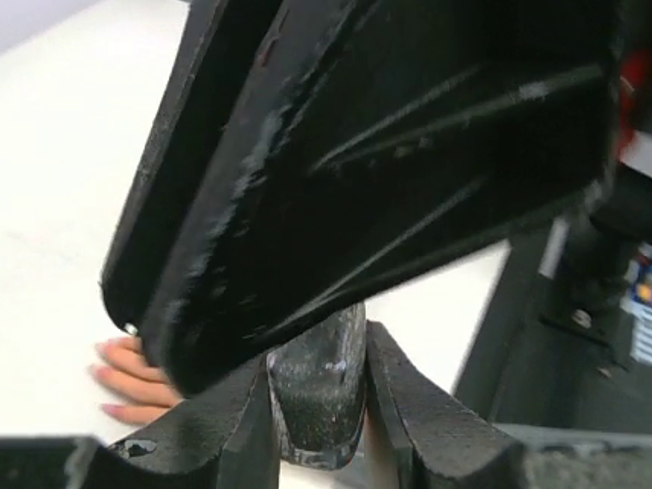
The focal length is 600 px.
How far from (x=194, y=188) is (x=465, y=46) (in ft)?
0.139

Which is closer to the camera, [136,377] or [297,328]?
[297,328]

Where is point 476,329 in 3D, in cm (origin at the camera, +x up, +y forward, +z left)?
(-7.8, 54.1, -13.7)

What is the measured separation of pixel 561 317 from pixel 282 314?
0.520 metres

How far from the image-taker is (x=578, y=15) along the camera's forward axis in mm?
84

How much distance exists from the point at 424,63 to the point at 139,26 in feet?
2.946

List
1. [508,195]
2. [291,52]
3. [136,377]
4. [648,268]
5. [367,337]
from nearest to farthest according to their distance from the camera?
[291,52]
[508,195]
[367,337]
[136,377]
[648,268]

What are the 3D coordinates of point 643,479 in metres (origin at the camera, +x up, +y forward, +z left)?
(-0.013, 0.032, -0.018)

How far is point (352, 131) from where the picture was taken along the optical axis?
0.250 feet

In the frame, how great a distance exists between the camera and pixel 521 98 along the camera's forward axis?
0.271 feet

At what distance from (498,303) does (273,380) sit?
48.5 cm

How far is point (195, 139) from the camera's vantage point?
8.4cm

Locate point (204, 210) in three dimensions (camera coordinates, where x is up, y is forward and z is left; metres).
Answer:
(0.004, 0.079, 0.016)

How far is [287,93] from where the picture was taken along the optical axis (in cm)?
7.2

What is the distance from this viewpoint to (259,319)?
8.3 cm

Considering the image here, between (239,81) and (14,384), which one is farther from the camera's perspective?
(14,384)

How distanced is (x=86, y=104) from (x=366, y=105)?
74.1 centimetres

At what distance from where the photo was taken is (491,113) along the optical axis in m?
0.082

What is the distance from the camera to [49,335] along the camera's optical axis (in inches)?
19.74

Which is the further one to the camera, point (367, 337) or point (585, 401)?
point (585, 401)

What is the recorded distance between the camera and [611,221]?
515 mm

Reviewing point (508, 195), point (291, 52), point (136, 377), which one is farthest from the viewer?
point (136, 377)

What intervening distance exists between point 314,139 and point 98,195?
60.0 cm
